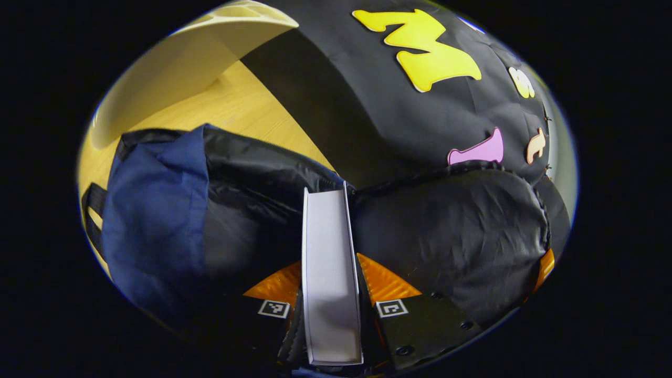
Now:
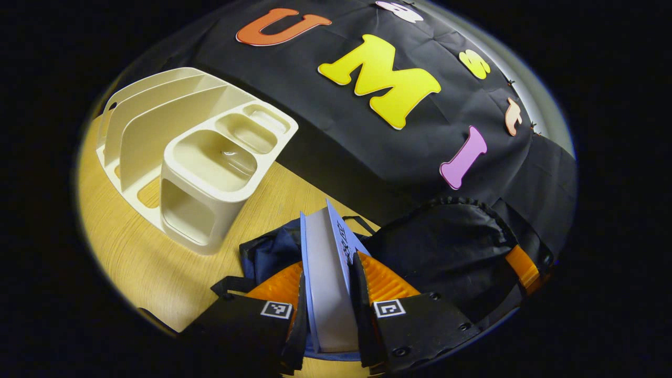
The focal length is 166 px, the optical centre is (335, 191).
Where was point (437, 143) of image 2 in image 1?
[455, 125]
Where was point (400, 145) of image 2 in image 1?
[416, 107]
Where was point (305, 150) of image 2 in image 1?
[300, 77]
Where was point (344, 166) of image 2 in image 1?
[339, 107]
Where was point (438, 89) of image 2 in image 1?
[477, 77]
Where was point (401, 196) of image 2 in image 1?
[391, 167]
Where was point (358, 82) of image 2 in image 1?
[392, 34]
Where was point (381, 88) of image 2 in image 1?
[416, 48]
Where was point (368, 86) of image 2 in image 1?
[402, 41]
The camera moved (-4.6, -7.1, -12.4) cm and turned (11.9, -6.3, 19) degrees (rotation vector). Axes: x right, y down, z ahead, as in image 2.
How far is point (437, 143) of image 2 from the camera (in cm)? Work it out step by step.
Match in image 1: (455, 125)
Lens distortion: too large to triangulate
Estimated depth: about 53.2 cm
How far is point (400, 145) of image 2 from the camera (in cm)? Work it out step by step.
Match in image 1: (416, 107)
Lens distortion: too large to triangulate
Estimated depth: about 53.4 cm
